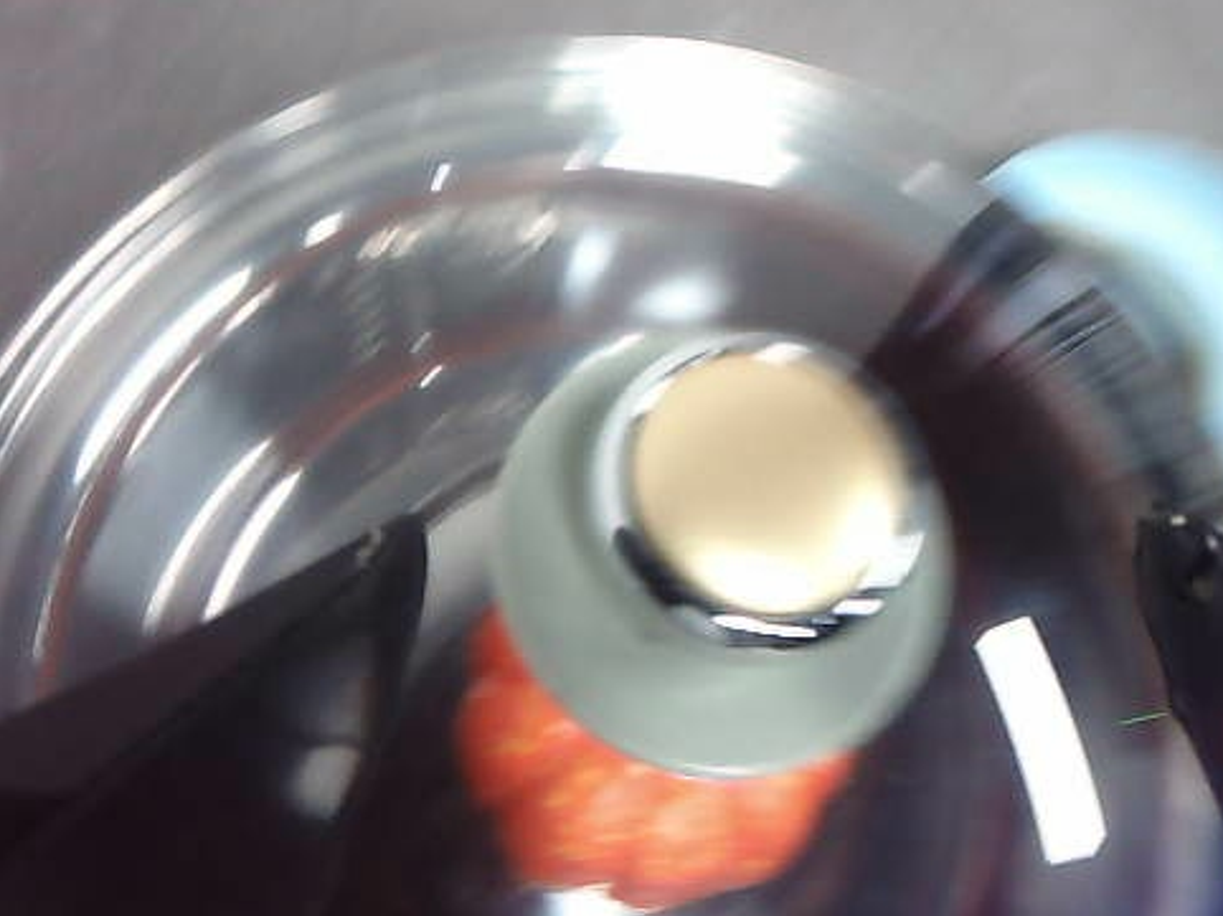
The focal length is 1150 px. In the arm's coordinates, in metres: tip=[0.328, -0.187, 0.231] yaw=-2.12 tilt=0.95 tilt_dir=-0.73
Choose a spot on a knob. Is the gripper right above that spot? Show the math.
Knob: at (729, 551)
Where the gripper would land: (748, 601)
Gap right in the picture ≈ -0.003 m
Gap up in the picture ≈ 0.006 m
Picture right, in the arm's axes = (cos(yaw), sin(yaw)) = (cos(-2.12), sin(-2.12)) = (-0.522, -0.853)
Picture up, in the arm's axes = (-sin(yaw), cos(yaw)) = (0.853, -0.522)
Move = gap right × picture right + gap up × picture up = -0.003 × (-0.522, -0.853) + 0.006 × (0.853, -0.522) = (0.007, -0.001) m
Goal = tip + move = (0.328, -0.187) + (0.007, -0.001) = (0.335, -0.188) m
Distance to move = √(0.007² + (-0.001)²) = 0.007 m
Lined up (within 0.02 m)? 0.007 < 0.02, so yes
